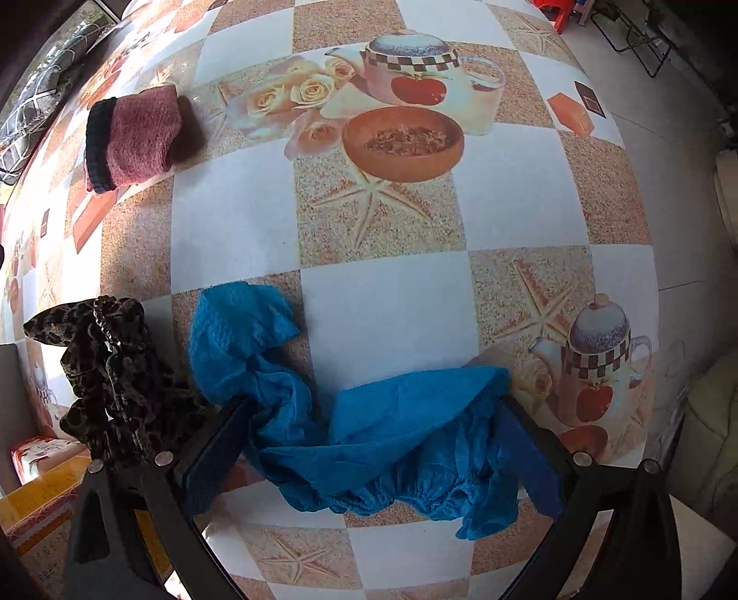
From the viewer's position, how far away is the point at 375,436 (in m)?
0.097

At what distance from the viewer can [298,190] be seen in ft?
0.348

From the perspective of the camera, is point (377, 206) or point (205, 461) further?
point (377, 206)

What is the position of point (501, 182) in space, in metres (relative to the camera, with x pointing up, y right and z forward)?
(0.057, 0.056, 0.104)

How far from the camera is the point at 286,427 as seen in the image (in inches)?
3.82

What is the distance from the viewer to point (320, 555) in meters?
0.114

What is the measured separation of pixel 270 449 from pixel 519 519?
0.440ft

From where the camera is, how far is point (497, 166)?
10.3cm

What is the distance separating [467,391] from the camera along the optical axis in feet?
0.320

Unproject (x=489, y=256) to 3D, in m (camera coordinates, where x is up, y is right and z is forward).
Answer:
(0.024, 0.047, 0.106)

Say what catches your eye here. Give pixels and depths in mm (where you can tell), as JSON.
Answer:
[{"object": "leopard-print scrunchie", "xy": [110, 387]}, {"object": "crumpled blue cloth", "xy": [369, 429], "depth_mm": 99}]

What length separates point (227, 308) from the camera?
0.096 metres

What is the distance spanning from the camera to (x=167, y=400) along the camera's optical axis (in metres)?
0.096

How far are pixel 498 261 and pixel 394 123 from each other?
75 mm

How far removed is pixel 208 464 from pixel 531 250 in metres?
0.144

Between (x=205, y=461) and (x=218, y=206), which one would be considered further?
(x=218, y=206)

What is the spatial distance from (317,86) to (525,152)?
0.340 feet
